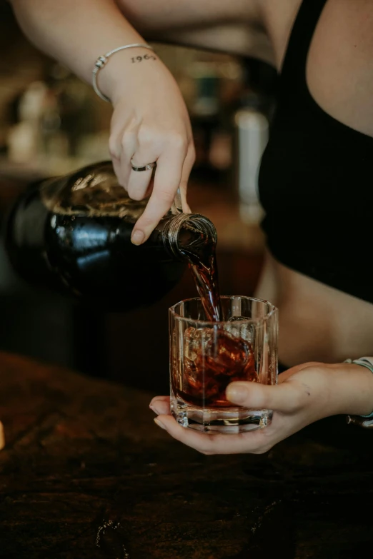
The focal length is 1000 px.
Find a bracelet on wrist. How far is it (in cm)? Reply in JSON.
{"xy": [103, 62], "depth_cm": 82.1}
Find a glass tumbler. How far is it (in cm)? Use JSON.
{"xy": [221, 361], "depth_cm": 66.0}
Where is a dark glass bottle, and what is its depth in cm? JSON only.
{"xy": [94, 241], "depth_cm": 81.4}
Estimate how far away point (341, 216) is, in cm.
83.4
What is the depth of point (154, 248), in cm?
78.6
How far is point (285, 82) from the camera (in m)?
0.88
